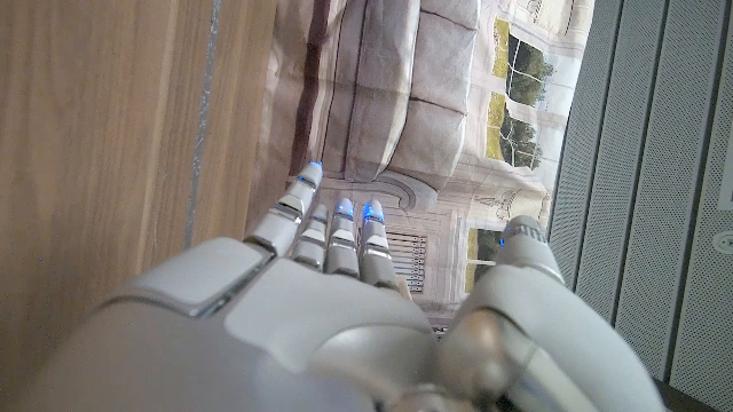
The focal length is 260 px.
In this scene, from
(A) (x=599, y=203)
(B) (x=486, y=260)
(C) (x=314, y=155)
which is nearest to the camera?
(C) (x=314, y=155)

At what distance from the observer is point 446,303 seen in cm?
67.0

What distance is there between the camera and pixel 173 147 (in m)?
0.268

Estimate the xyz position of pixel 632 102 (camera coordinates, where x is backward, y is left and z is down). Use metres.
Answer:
(-1.206, -1.231, -0.490)

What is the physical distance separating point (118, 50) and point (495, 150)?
0.640 m

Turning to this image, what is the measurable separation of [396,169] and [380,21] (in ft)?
0.969

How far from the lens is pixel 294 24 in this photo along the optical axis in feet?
1.795

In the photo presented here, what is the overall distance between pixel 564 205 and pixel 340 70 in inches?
54.63

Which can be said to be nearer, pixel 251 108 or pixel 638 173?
pixel 251 108

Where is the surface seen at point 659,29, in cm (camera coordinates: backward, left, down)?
(-116.8, -131.1, -78.2)

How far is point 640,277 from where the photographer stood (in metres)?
1.072

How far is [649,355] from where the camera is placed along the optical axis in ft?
3.322

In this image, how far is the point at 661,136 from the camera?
3.574 ft

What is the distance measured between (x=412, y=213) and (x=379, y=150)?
18.2 centimetres

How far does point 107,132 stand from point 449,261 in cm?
65.0

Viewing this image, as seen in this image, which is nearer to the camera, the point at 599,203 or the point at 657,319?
the point at 657,319

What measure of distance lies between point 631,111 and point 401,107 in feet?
4.431

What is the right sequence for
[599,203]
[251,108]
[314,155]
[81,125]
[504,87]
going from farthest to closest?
[599,203]
[504,87]
[314,155]
[251,108]
[81,125]

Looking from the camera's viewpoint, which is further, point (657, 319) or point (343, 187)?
point (657, 319)

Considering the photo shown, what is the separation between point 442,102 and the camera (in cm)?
56.9

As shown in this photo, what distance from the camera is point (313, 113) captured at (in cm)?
54.8

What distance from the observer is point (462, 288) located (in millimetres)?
678

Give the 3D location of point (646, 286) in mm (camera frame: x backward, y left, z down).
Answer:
(-1051, -1130, 271)
